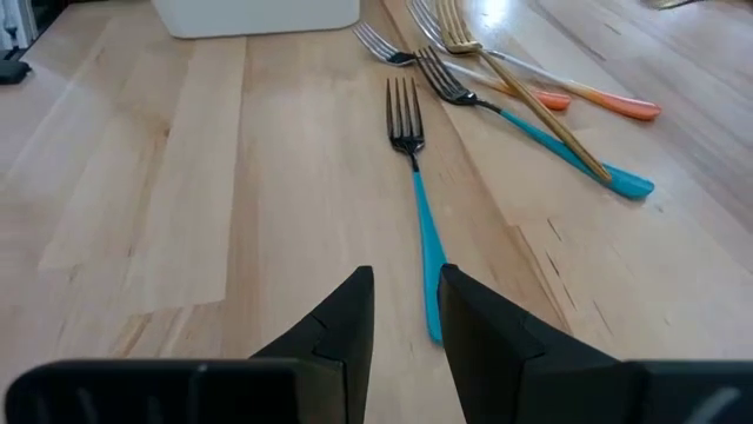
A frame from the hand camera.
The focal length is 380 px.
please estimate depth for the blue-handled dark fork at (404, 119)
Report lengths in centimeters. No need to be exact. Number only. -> 25
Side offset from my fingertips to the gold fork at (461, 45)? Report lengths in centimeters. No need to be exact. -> 6 right
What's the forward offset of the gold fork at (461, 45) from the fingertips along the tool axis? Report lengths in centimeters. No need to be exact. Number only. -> 25
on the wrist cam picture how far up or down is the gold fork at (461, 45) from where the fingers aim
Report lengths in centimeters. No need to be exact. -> 8 up
